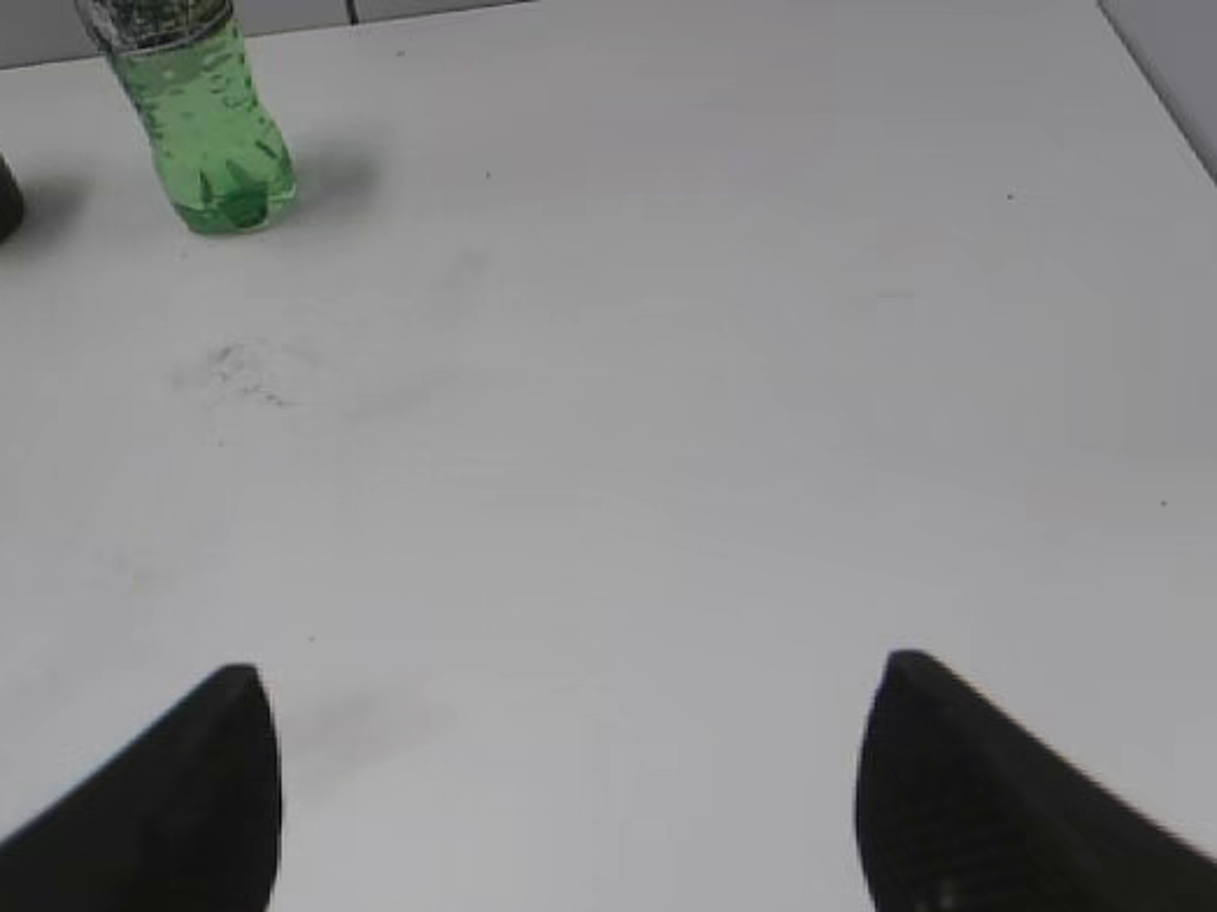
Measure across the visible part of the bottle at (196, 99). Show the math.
Actual size ≈ 5.0 cm
Opposite edges: (146, 124), (250, 73)
Size in the image = √((250 - 146)² + (124 - 73)²) = 116 px
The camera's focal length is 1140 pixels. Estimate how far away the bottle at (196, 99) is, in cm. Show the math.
Depth = focal length · actual size / size in the image = 1140 · 5.0 / 116 = 49.1 cm
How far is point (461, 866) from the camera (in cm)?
34.4
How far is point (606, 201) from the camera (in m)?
0.53
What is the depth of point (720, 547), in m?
0.41
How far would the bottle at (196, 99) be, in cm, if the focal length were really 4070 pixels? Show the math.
Depth = focal length · actual size / size in the image = 4070 · 5.0 / 116 = 175.4 cm
